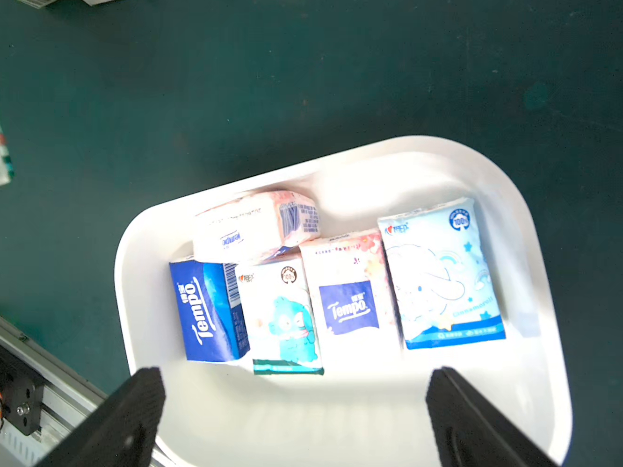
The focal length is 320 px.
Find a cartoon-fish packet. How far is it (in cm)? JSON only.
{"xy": [274, 292], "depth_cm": 21.2}
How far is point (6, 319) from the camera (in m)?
0.379
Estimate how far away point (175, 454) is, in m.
0.211
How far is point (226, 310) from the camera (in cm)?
22.8
